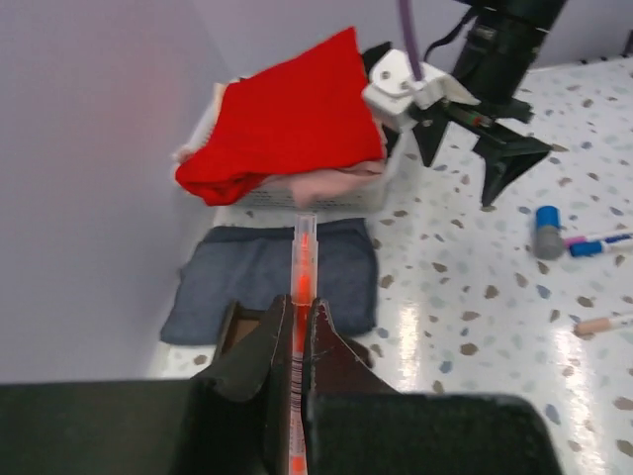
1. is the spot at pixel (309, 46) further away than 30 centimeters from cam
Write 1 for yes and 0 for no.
1
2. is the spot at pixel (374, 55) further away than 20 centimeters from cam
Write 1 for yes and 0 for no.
1
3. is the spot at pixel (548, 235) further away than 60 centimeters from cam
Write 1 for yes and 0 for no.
0
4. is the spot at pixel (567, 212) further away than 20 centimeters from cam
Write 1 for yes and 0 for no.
1
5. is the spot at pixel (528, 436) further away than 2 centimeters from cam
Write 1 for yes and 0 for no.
1
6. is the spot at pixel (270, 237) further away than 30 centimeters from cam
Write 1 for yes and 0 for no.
1
